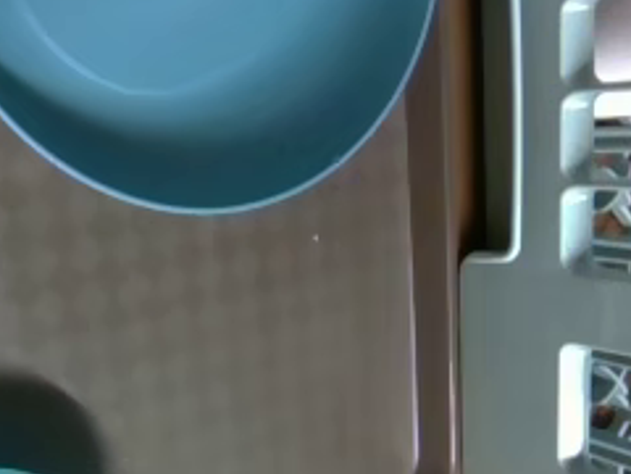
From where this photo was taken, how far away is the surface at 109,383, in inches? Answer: Roughly 13.0 in from the viewpoint.
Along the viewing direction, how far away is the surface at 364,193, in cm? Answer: Maybe 40.0 cm.
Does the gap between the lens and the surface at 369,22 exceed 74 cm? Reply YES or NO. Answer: NO
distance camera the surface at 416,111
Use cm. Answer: Roughly 41.1 cm from the viewpoint.
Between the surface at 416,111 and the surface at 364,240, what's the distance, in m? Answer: Estimated: 0.064 m.
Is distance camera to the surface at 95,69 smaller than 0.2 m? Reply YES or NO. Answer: NO
